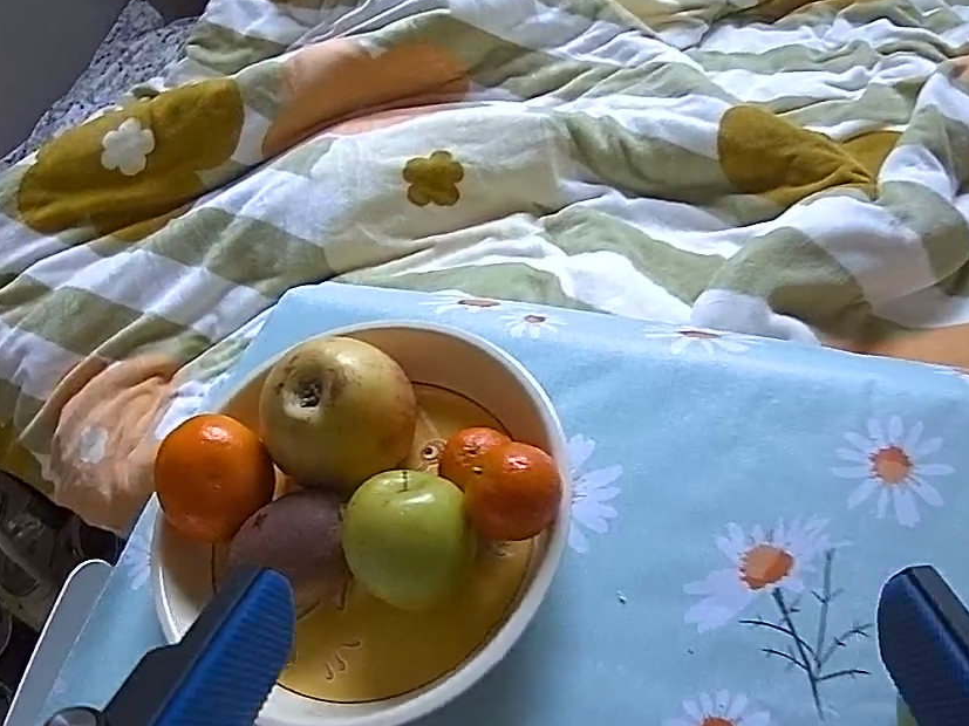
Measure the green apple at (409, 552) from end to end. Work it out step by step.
True span ≈ 5.3 cm
Endpoints: (409, 470), (409, 608)
Span in pixels = 608 - 470 = 138 px
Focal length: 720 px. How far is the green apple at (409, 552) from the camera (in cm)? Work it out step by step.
Distance = focal length * true span / span in pixels = 720 * 5.3 / 138 = 27.7 cm
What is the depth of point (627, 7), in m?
0.894
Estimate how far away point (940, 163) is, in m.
0.609
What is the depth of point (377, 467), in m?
0.303
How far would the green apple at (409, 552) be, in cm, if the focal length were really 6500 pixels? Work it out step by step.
Distance = focal length * true span / span in pixels = 6500 * 5.3 / 138 = 249.6 cm
